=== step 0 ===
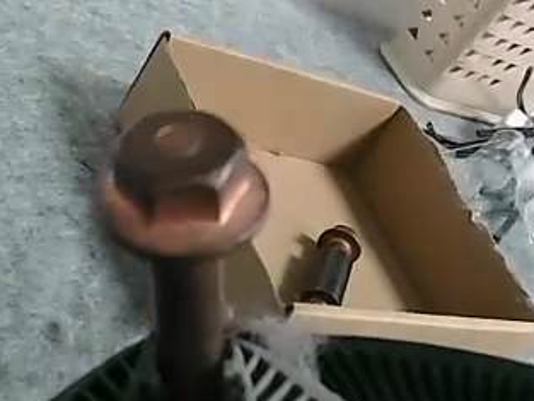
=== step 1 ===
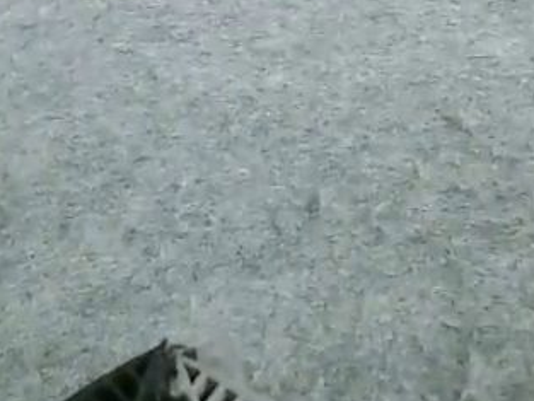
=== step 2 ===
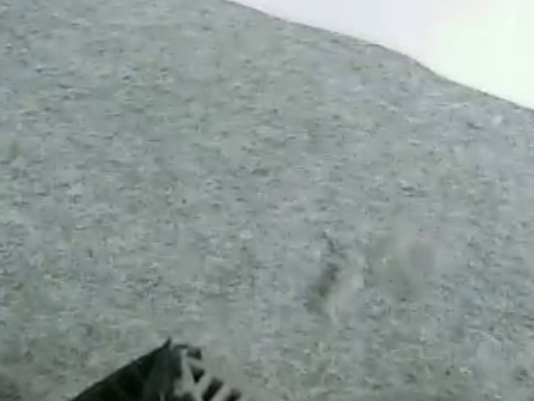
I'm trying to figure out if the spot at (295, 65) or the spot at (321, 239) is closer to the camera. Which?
Out of the spot at (295, 65) and the spot at (321, 239), closest to the camera is the spot at (321, 239).
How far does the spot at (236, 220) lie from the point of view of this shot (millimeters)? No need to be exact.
The depth of the spot at (236, 220) is 309 millimeters.
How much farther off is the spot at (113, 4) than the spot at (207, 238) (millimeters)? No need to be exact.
The depth of the spot at (113, 4) minus the depth of the spot at (207, 238) comes out to 143 millimeters.
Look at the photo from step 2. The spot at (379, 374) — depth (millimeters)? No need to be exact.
By my estimate, the spot at (379, 374) is 259 millimeters from the camera.
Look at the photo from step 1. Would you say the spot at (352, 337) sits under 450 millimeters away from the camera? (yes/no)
Yes.
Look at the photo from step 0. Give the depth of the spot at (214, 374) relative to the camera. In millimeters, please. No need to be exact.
Relative to the camera, the spot at (214, 374) sits at a depth of 113 millimeters.
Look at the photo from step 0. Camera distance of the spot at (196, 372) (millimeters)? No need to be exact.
The spot at (196, 372) has a depth from the camera of 112 millimeters.
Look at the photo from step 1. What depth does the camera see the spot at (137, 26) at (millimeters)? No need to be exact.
Along the camera's viewing axis, the spot at (137, 26) is 384 millimeters out.
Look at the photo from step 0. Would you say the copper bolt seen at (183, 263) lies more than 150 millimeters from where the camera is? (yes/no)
No.
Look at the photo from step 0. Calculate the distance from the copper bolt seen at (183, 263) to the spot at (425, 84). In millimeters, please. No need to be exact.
A straight line from the copper bolt seen at (183, 263) to the spot at (425, 84) would be 478 millimeters long.
